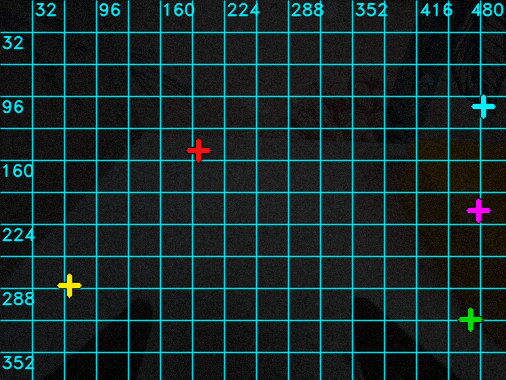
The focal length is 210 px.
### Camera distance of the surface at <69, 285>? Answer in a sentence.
The surface at <69, 285> lies at roughly 21.1 cm from the camera.

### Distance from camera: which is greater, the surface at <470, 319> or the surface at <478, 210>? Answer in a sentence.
Comparing how far the surface at <470, 319> and the surface at <478, 210> are from the camera, the farther is the surface at <478, 210>.

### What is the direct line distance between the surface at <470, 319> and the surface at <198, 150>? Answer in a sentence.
From the surface at <470, 319> to the surface at <198, 150> it is 41.1 cm.

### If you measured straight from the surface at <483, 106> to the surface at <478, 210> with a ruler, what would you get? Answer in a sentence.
The estimated distance from the surface at <478, 210> to the surface at <483, 106> is 30.2 cm.

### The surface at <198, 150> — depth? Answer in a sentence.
From the lens, the surface at <198, 150> is about 40.9 cm away.

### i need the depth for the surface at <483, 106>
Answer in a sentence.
Seen from the camera, the surface at <483, 106> lies at a depth of 44.5 cm.

